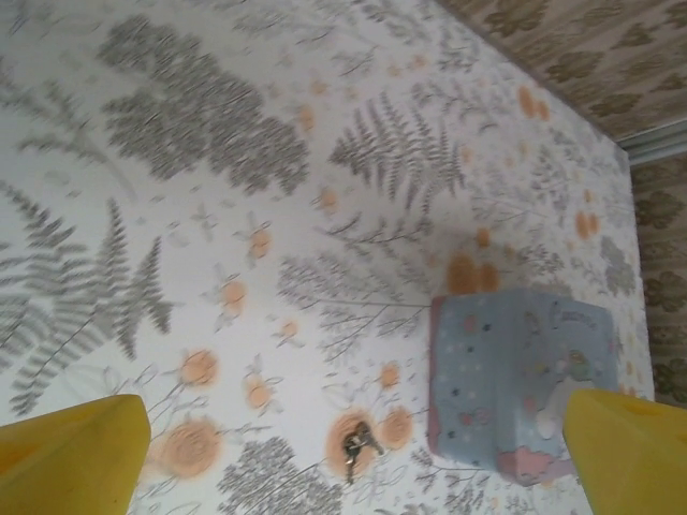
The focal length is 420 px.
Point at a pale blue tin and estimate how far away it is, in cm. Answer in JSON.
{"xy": [523, 386], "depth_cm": 27.4}
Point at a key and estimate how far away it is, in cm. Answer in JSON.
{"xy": [357, 445], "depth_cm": 27.6}
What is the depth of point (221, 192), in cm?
24.1
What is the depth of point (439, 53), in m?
0.399
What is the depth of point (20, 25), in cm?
19.0
